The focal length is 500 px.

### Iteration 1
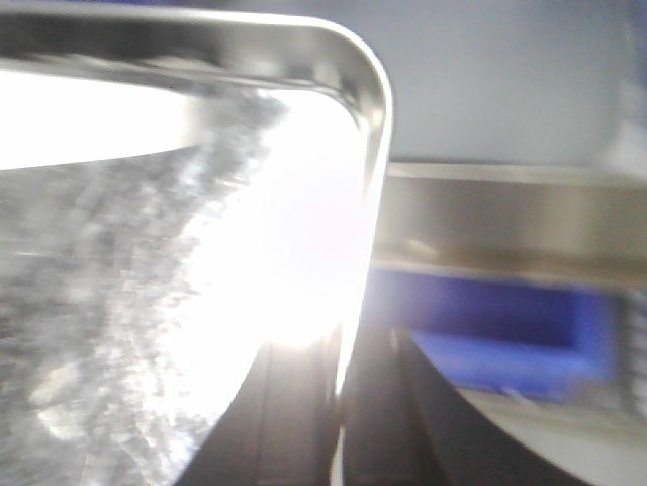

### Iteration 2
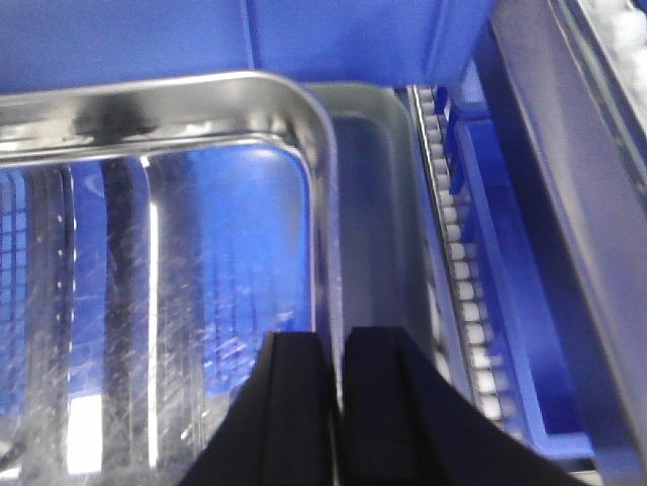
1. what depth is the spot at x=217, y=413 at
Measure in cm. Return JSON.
{"value_cm": 26.0}
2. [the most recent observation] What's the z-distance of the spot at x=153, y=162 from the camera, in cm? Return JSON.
{"value_cm": 29.1}
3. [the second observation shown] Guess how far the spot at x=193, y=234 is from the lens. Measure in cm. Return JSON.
{"value_cm": 29.2}
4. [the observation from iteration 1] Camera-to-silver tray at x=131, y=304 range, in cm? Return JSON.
{"value_cm": 15.3}
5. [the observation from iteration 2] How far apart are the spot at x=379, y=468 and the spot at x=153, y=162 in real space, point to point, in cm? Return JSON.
{"value_cm": 25.0}
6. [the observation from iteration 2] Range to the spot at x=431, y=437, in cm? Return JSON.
{"value_cm": 7.6}
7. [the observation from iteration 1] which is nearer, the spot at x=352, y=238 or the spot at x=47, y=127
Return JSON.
{"value": "spot at x=352, y=238"}
